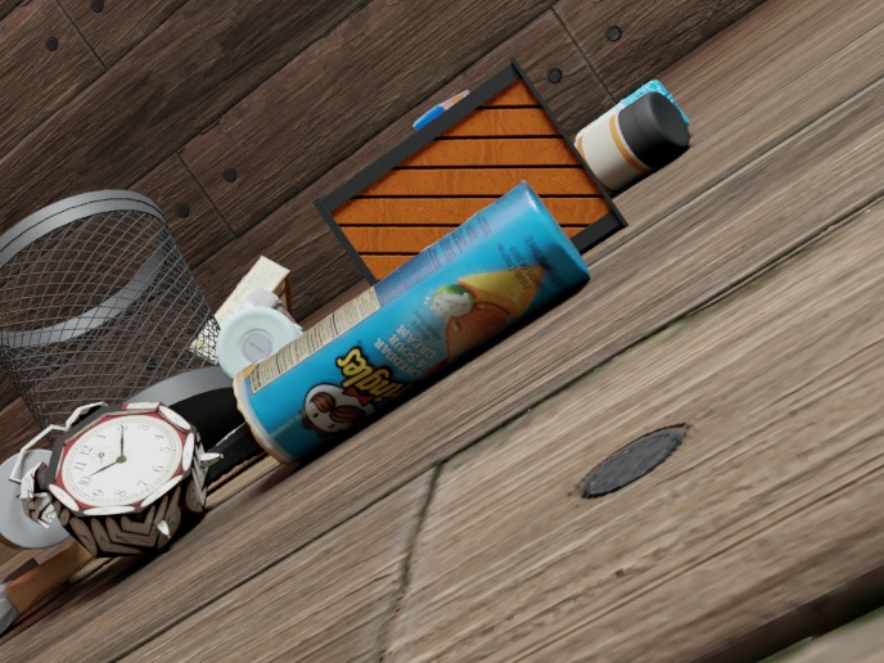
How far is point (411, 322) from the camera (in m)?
0.711
